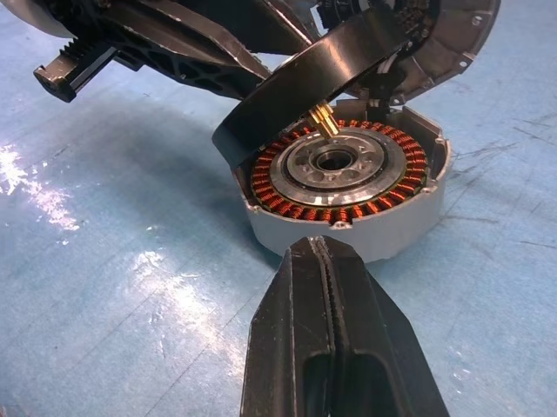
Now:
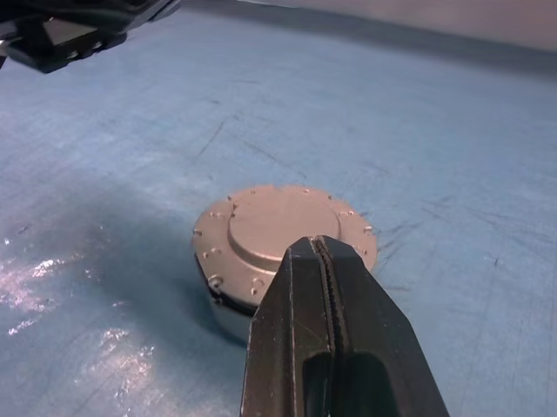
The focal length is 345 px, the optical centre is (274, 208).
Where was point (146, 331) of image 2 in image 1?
[183, 256]
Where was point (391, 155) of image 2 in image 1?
[474, 67]
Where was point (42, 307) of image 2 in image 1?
[77, 228]
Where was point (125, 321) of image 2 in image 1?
[161, 245]
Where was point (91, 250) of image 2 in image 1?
[127, 173]
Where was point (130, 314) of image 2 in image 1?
[165, 237]
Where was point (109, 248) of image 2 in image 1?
[145, 171]
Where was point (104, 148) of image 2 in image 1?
[141, 71]
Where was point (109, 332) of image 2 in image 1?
[143, 256]
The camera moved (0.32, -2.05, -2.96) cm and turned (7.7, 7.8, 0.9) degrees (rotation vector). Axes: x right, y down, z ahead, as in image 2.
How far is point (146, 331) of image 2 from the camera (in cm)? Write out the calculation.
Match in image 1: (183, 256)
Lens distortion: small
Corrected for the turn = (183, 256) rotated by (-7.7, -7.8, -0.9) degrees = (128, 310)
Disparity in y = 310 - 331 = -21 px
Pixels from centre = 310 - 208 = 102 px
Depth = (focal length * move down - pixels from centre * move ahead) / disparity = (345 * (-2.05) - 102 * (-2.96)) / (-21) = (-707.25 - (-301.92)) / (-21) = -405.33 / (-21) = 19.3 cm
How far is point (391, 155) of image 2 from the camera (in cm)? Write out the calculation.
Match in image 1: (474, 67)
Lens distortion: small
Corrected for the turn = (474, 67) rotated by (-7.7, -7.8, -0.9) degrees = (407, 123)
Disparity in y = 123 - 155 = -32 px
Pixels from centre = 123 - 208 = -85 px
Depth = (focal length * move down - pixels from centre * move ahead) / disparity = (345 * (-2.05) - (-85) * (-2.96)) / (-32) = (-707.25 - 251.6) / (-32) = -958.85 / (-32) = 30.0 cm
